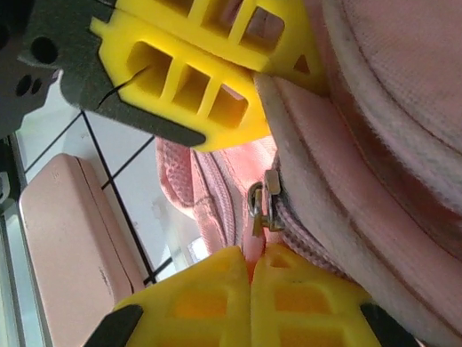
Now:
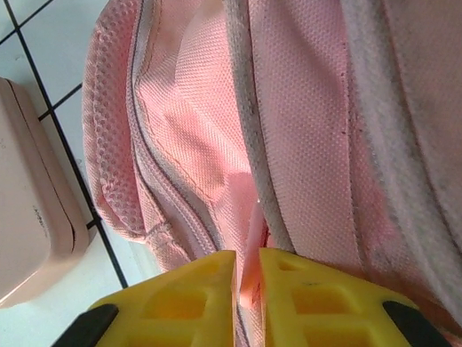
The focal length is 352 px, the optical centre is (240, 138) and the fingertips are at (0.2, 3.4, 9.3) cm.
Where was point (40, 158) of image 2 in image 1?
[104, 225]
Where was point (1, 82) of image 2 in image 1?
[71, 160]
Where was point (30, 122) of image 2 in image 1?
[95, 192]
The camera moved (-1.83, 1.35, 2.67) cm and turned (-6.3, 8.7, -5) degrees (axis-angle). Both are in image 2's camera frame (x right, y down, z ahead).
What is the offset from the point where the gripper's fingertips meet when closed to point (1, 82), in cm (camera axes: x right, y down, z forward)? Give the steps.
In image 1: (71, 160)
Lens distortion: small
Without the rotation = (71, 160) rotated by (6.3, -8.7, 5) degrees = (-1, 103)
Disparity in y = 103 - 82 = 21 px
Pixels from centre = 103 - 138 = -35 px
Depth = (focal length * move down - pixels from centre * move ahead) / disparity = (352 * 1.35 - (-35) * 2.67) / 21 = (475.2 - (-93.45)) / 21 = 568.65 / 21 = 27.1 cm
Right of the camera ~ -18.7 cm
Down from the camera ~ -4.3 cm
From the fingertips = (right, down, depth) - fingertips = (-18.7, -4.3, 27.1) - (0.2, 3.4, 9.3) = (-18.9, -7.7, 17.8) cm
Is that point where the fingertips would close? no
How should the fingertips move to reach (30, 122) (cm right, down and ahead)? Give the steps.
In image 1: (95, 192)
Lens distortion: small, but there's too little parallax to triangulate reliably
Estimated depth ~ 25.6 cm
Right of the camera = (x - centre x) * depth / focal length = (30 - 240) * 25.6 / 352 = -15.3 cm
Down from the camera = (y - centre y) * depth / focal length = (122 - 138) * 25.6 / 352 = -1.2 cm
From the fingertips = (right, down, depth) - fingertips = (-15.3, -1.2, 25.6) - (0.2, 3.4, 9.3) = (-15.5, -4.6, 16.3) cm
Is that point where the fingertips would close? no
